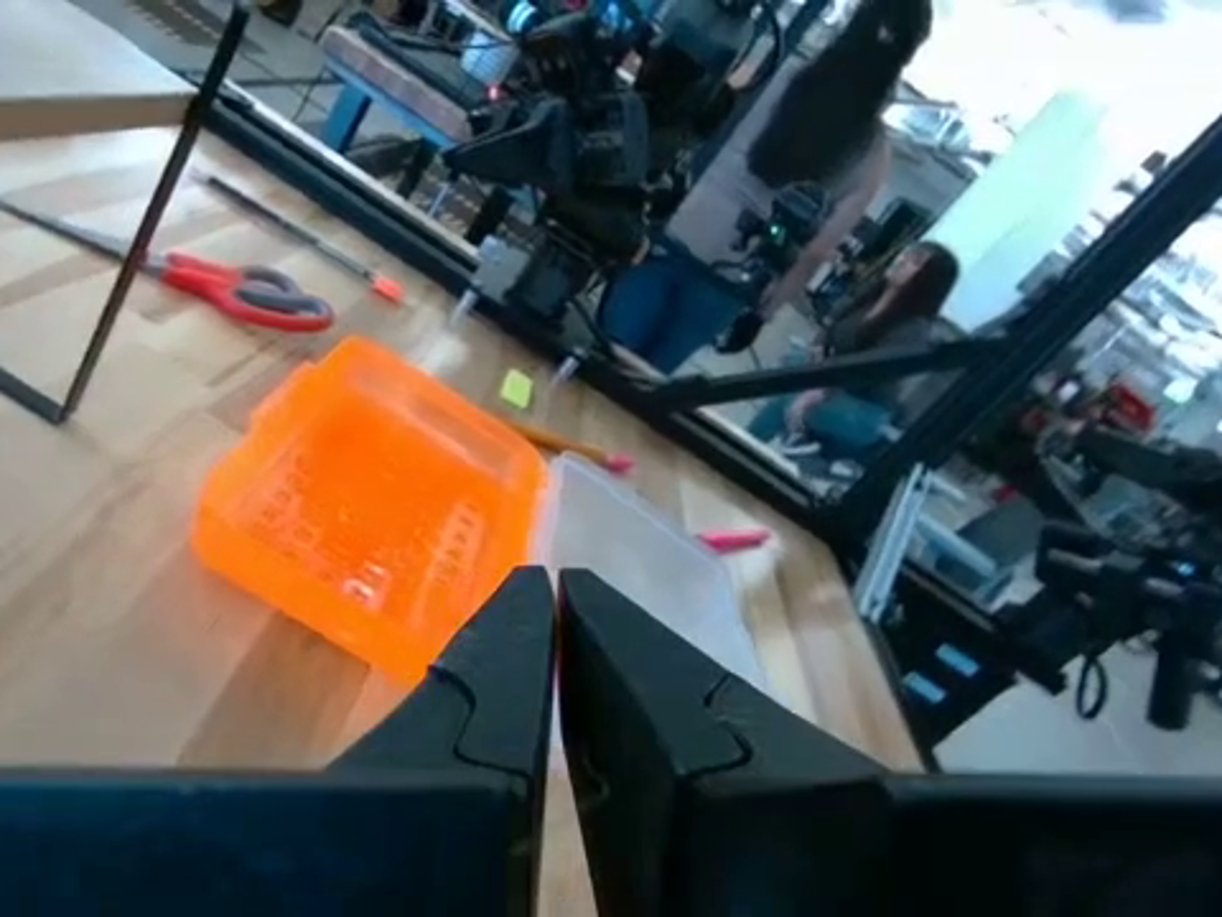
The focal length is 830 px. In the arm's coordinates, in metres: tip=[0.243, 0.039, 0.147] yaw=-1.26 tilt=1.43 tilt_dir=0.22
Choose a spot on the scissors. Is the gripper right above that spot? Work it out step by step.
Scissors: pixel (258, 294)
Where the gripper would land: below the picture
Offset right in the picture ≈ -0.083 m
Offset up in the picture ≈ 0.399 m
Picture right, in the arm's axes = (cos(yaw), sin(yaw)) = (cos(-1.26), sin(-1.26)) = (0.306, -0.952)
Picture up, in the arm's axes = (-sin(yaw), cos(yaw)) = (0.952, 0.306)
Move = offset right * picture right + offset up * picture up = -0.083 * (0.306, -0.952) + 0.399 * (0.952, 0.306) = (0.354, 0.201) m
Goal = tip + move = (0.243, 0.039) + (0.354, 0.201) = (0.597, 0.240) m
Distance to move = sqrt(0.354^2 + 0.201^2) = 0.407 m
Lined up (within 0.02 m)? 0.407 >= 0.02, so no
